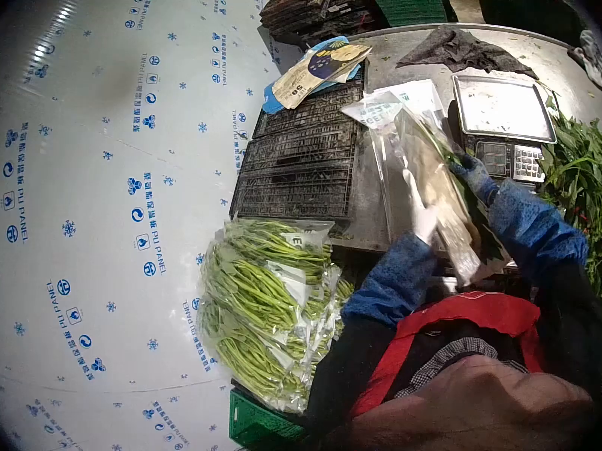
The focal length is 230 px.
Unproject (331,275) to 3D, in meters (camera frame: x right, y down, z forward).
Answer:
(0.104, 0.169, 0.762)

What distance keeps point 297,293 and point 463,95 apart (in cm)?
82.8

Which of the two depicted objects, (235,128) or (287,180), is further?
(235,128)

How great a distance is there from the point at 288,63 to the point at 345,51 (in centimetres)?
75.8

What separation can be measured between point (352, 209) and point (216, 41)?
3.825 ft

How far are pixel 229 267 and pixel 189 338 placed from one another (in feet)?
1.375

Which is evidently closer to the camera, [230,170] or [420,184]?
[420,184]

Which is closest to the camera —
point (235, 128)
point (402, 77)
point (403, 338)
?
point (403, 338)

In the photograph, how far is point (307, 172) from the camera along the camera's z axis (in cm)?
85.9

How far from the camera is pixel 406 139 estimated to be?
54.2 cm

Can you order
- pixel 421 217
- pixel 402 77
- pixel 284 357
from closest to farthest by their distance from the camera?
pixel 421 217, pixel 284 357, pixel 402 77

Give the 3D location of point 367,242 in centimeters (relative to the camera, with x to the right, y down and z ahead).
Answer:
(20.9, 5.4, 70.1)

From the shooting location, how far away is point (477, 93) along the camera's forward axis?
1.591 ft

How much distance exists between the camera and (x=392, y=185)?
2.301 feet

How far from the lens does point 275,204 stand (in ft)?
3.014

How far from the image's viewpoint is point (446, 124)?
64.2 centimetres

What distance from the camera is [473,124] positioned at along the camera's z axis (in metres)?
0.480

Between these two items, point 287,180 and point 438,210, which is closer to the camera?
point 438,210

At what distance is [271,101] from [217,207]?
2.065 ft

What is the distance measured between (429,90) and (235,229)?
0.967m

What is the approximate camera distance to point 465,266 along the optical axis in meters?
0.366

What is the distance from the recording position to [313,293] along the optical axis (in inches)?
28.73

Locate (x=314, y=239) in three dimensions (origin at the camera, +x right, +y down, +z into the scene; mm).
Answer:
(42, 43, 736)
